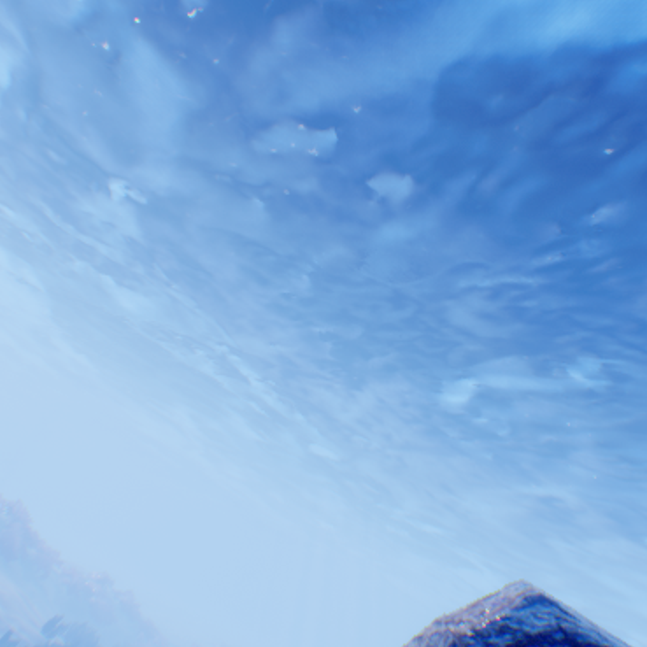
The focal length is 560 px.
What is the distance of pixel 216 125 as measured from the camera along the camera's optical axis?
1380 centimetres

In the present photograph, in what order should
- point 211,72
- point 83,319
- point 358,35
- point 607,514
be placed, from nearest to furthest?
point 358,35, point 211,72, point 607,514, point 83,319

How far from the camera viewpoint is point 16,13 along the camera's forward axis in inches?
547

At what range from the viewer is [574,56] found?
8178mm

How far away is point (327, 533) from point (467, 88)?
214 ft

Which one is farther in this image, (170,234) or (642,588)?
(642,588)

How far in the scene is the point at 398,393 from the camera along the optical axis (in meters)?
22.5

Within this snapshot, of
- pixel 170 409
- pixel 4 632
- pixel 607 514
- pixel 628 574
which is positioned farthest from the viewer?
pixel 170 409

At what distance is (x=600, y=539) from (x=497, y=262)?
62.8 ft

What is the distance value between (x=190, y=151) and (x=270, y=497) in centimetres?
5389

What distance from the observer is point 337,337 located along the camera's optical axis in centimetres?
2077

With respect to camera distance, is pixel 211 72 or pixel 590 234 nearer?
pixel 590 234

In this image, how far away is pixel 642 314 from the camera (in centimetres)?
1213

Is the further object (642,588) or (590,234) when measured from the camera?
(642,588)

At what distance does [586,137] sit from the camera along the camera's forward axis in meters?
9.20

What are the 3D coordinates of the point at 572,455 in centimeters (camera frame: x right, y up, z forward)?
(897, -466, 1973)

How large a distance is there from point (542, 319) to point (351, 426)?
1641 cm

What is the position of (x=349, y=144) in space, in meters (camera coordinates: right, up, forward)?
(0.61, 3.96, 12.12)

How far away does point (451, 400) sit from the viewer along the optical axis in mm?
20701

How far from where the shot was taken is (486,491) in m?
27.6

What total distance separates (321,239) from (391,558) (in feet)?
174

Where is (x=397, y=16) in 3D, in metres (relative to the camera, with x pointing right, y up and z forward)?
(1.26, 5.16, 9.07)

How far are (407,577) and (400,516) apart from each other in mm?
31177
